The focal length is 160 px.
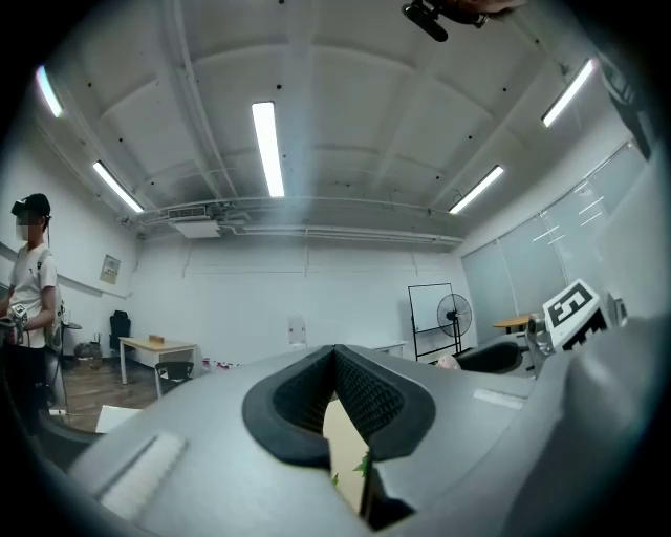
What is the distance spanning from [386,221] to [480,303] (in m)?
3.100

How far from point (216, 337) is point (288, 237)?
236.2cm

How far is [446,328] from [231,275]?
4366mm

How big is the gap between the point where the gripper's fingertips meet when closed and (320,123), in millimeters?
2724

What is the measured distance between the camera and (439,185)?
292.7 cm

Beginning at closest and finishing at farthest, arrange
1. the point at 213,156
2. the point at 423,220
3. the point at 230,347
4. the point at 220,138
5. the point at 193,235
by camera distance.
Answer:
the point at 220,138 → the point at 213,156 → the point at 230,347 → the point at 193,235 → the point at 423,220

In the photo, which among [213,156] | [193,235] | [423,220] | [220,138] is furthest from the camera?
[423,220]

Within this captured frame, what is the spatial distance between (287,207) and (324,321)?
2421mm

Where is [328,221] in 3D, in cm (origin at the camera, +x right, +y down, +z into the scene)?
(-14.4, -98.9, 336.5)

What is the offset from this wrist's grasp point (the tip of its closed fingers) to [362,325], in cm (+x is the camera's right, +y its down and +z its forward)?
(49.4, 104.1, 270.8)

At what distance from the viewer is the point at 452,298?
9.095 feet

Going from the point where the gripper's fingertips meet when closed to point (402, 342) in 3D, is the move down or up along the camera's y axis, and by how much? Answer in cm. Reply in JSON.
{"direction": "down", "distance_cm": 116.7}

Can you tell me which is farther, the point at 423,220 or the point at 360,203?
the point at 423,220

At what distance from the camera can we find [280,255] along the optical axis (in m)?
3.016

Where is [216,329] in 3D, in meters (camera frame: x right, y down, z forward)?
(-2.120, 1.124, 2.323)

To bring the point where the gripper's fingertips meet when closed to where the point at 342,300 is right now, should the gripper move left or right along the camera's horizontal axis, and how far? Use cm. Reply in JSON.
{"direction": "right", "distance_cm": 12.4}

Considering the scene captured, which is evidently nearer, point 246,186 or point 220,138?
point 220,138

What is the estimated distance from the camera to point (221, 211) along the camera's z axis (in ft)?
8.253

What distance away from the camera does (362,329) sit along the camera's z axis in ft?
9.163

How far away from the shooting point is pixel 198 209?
6.990 feet

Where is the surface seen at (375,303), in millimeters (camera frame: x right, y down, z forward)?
(798, 721, 3012)

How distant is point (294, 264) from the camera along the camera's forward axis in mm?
2995

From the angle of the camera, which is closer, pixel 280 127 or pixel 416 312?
pixel 280 127

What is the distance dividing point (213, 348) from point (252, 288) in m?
1.313

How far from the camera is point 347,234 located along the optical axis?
115.63 inches

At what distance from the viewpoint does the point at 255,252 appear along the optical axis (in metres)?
2.948

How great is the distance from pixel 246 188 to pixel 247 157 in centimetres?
67.9
